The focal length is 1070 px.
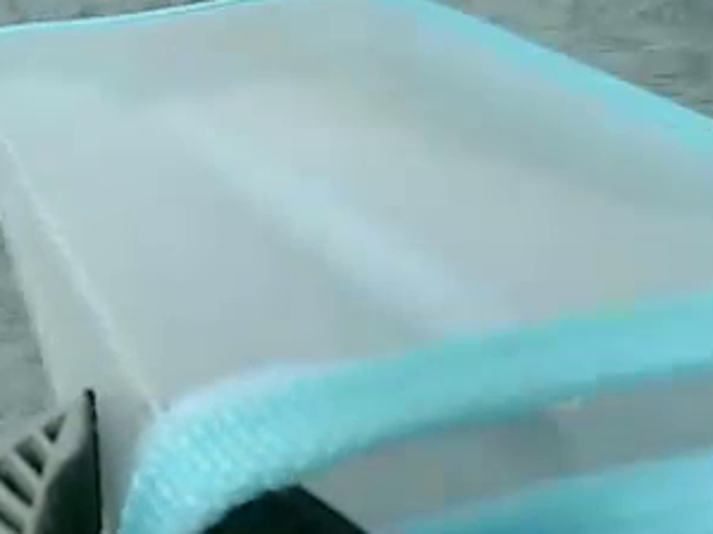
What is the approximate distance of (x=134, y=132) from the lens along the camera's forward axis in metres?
0.236

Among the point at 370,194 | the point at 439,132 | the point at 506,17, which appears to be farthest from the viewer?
the point at 506,17

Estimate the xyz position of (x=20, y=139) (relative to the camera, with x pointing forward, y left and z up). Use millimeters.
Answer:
(235, 76, 29)

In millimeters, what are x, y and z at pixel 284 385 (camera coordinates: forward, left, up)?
(107, 7, -12)

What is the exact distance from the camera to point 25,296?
238mm

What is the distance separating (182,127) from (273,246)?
0.052 meters

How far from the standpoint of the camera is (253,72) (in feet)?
0.870

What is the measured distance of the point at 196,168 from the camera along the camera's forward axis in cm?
22.1

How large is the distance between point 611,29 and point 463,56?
0.057 metres

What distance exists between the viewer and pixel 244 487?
0.336ft

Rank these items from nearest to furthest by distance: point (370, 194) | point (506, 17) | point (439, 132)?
point (370, 194) < point (439, 132) < point (506, 17)

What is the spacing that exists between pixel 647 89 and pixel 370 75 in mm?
78

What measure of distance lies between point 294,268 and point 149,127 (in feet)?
0.207

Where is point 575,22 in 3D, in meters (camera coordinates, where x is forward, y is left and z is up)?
(0.314, -0.061, 0.069)

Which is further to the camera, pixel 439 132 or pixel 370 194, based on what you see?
pixel 439 132

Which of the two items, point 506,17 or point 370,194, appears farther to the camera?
point 506,17

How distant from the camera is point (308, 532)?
0.102 meters

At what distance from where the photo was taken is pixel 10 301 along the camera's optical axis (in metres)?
0.239

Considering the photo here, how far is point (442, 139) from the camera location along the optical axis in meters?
0.244

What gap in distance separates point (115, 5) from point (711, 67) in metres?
0.167

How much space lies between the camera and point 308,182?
0.726ft

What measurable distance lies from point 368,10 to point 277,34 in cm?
3.0
